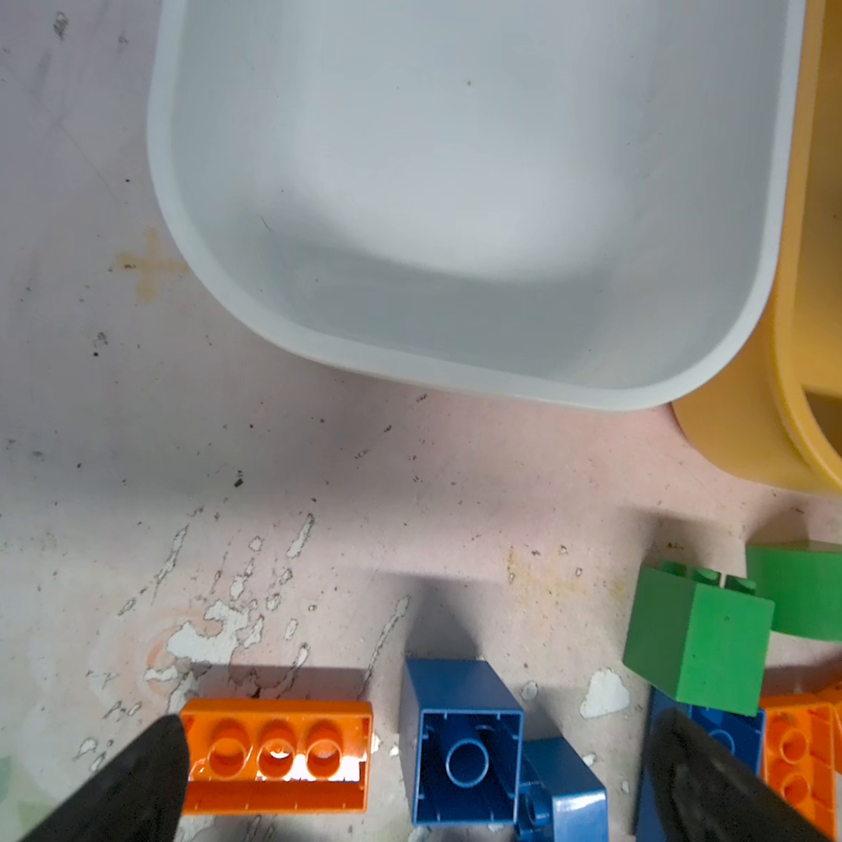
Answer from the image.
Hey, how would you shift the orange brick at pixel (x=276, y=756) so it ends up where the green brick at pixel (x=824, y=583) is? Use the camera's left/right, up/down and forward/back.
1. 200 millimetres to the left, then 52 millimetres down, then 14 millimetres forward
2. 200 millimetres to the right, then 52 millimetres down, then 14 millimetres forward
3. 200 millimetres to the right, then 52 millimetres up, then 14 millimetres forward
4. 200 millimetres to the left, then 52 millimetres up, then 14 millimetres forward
3

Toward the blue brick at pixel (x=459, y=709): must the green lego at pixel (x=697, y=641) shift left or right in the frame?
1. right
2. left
2

